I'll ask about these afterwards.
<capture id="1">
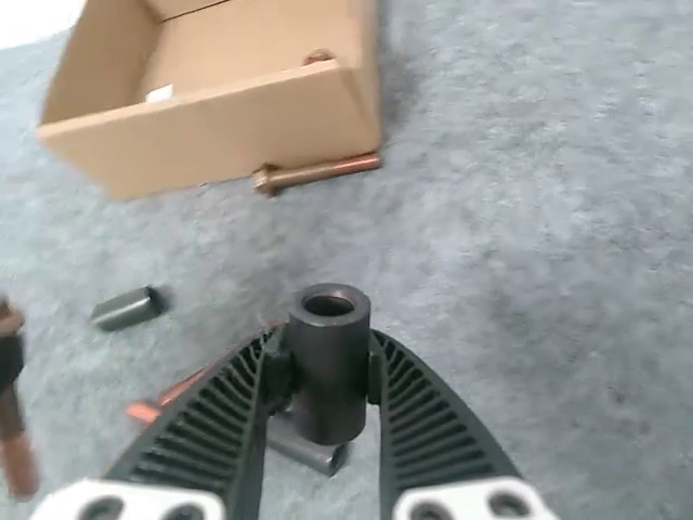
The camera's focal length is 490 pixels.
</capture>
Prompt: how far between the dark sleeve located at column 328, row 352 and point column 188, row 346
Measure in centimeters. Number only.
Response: 18

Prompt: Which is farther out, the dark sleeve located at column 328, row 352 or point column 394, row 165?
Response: point column 394, row 165

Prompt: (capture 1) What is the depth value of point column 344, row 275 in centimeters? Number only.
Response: 26

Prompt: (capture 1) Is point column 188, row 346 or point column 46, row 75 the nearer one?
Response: point column 188, row 346

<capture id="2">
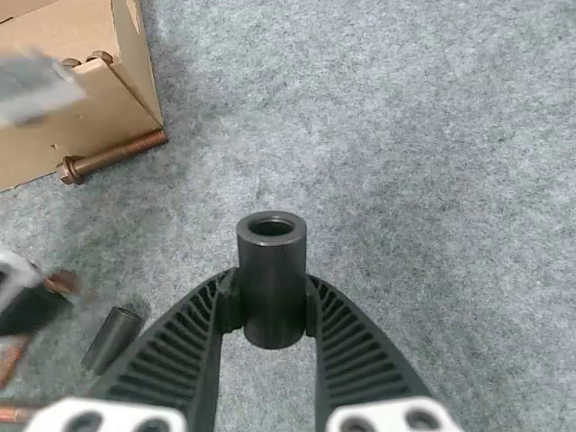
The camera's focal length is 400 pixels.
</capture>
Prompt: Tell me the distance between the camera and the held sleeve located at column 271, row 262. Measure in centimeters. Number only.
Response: 11

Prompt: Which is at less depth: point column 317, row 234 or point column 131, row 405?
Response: point column 131, row 405

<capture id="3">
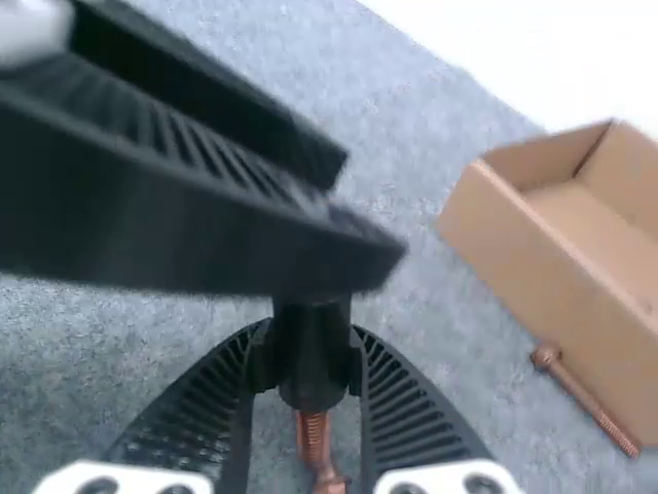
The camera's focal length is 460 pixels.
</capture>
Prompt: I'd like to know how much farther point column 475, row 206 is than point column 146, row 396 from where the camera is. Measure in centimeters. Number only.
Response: 8

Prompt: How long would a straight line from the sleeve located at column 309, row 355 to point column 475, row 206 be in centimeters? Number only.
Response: 23

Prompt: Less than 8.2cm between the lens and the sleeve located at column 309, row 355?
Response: no

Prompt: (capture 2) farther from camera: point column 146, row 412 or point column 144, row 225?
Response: point column 144, row 225

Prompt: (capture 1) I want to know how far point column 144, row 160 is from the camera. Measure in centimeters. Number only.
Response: 29

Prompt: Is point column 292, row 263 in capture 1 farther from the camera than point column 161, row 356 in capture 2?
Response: yes

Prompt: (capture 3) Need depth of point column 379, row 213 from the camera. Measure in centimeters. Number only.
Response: 34

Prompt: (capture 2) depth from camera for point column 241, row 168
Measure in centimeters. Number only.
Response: 27

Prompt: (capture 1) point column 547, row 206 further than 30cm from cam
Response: no

